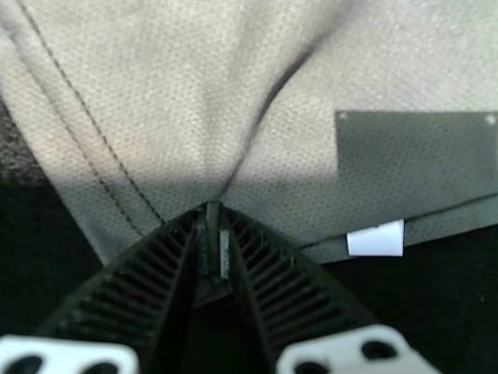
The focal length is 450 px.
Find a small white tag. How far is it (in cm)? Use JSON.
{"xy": [382, 240], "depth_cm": 13.2}
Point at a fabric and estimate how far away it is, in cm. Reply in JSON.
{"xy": [181, 58], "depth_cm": 12.4}
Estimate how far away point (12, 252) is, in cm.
14.1
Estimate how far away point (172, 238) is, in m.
0.110
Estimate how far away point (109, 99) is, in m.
0.124
